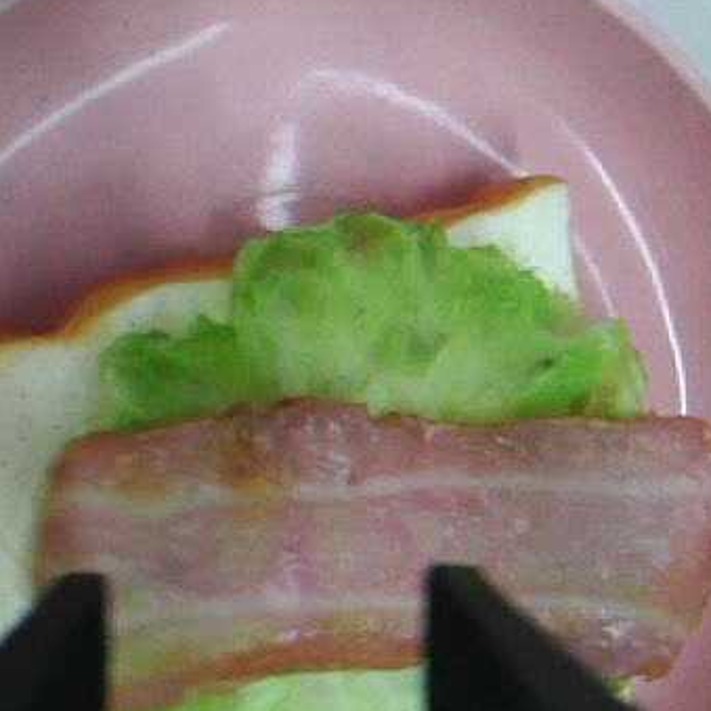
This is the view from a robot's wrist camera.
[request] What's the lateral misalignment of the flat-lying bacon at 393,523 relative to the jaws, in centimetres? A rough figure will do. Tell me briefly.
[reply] For the flat-lying bacon at 393,523: 2 centimeters right.
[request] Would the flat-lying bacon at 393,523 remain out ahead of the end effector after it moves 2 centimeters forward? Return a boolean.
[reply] True
